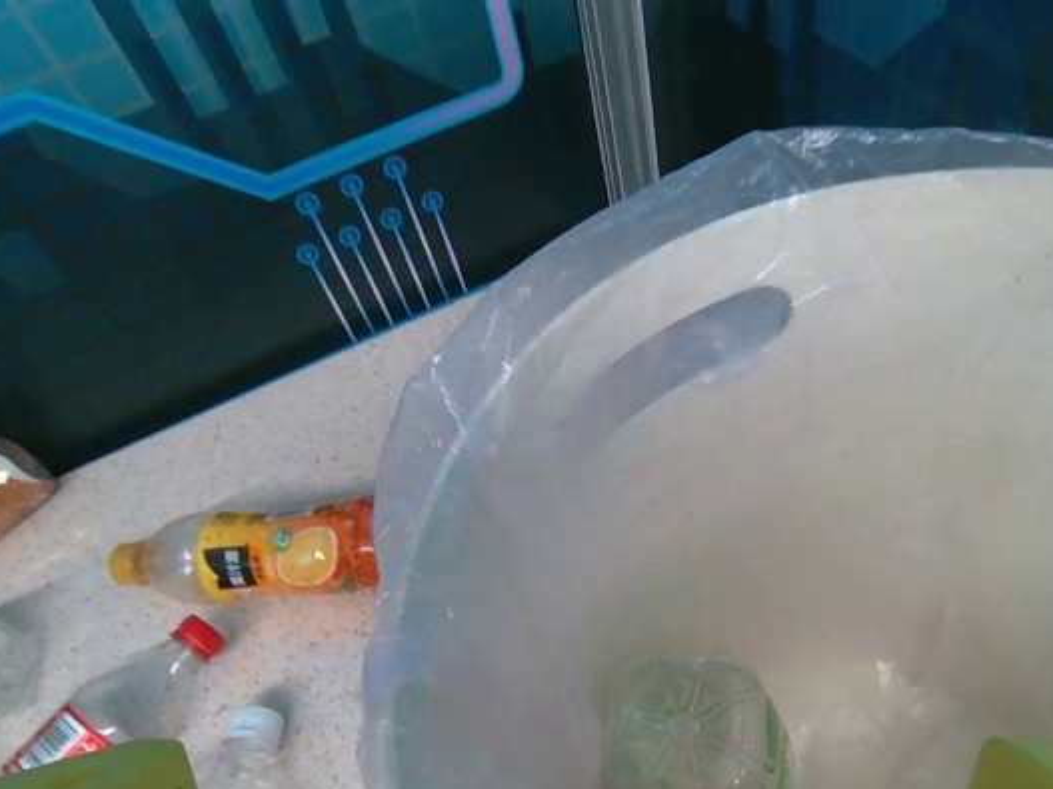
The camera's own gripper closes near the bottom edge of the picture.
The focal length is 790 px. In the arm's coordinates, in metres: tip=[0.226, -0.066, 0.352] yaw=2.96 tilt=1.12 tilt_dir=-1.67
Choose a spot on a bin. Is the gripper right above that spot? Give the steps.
Bin: pixel (966, 380)
Spot straight below the gripper: below the picture
Offset right in the picture ~ 0.107 m
Offset up in the picture ~ 0.146 m
Picture right, in the arm's axes = (cos(yaw), sin(yaw)) = (cos(2.96), sin(2.96)) = (-0.984, 0.181)
Picture up, in the arm's axes = (-sin(yaw), cos(yaw)) = (-0.181, -0.984)
Move = offset right * picture right + offset up * picture up = 0.107 * (-0.984, 0.181) + 0.146 * (-0.181, -0.984) = (-0.132, -0.124) m
Target = tip + move = (0.226, -0.066) + (-0.132, -0.124) = (0.094, -0.190) m
Length of the move = sqrt((-0.132)**2 + (-0.124)**2) = 0.181 m
Lined up (within 0.02 m)? 0.181 >= 0.02, so no
